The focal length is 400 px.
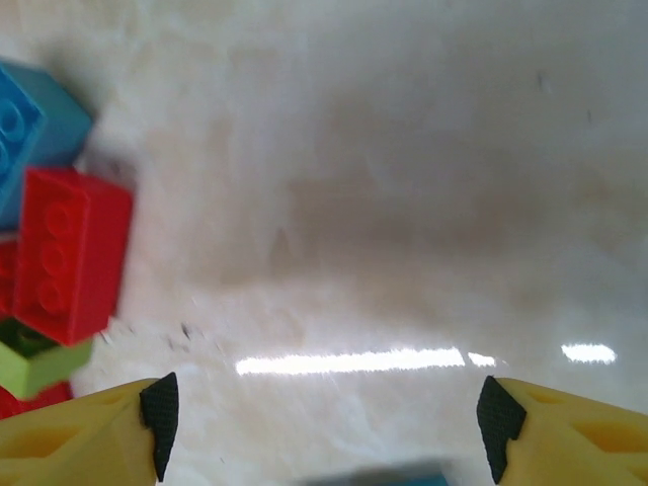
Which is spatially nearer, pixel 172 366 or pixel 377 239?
pixel 377 239

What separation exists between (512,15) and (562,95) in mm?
26

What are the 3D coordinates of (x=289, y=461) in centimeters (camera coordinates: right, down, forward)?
(-1.4, 8.6, 15.9)

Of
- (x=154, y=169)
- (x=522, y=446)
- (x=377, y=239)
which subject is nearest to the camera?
(x=522, y=446)

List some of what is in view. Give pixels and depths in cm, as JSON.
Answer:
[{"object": "red brick", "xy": [71, 253], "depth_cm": 14.9}]

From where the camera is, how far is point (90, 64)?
0.16m

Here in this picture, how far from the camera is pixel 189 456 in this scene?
0.18 m

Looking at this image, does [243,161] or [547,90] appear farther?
[243,161]

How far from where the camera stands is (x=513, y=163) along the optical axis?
0.380 feet

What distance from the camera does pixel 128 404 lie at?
0.07 metres

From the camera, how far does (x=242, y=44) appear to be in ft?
0.45

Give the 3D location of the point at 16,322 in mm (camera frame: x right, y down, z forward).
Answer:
(-131, 32, 168)

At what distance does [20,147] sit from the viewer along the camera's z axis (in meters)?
0.15

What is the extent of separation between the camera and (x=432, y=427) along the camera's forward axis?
13.7 cm

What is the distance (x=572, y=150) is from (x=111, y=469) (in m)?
0.13

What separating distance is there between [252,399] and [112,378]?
0.07 meters

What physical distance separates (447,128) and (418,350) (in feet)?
0.24

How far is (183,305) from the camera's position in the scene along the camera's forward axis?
16.3 cm
